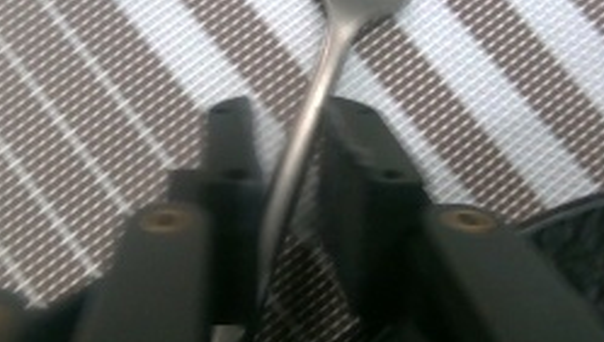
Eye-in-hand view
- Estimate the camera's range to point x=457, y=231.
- approx. 77 mm
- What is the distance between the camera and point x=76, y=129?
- approx. 107 mm
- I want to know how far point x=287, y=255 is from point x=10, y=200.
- approx. 59 mm
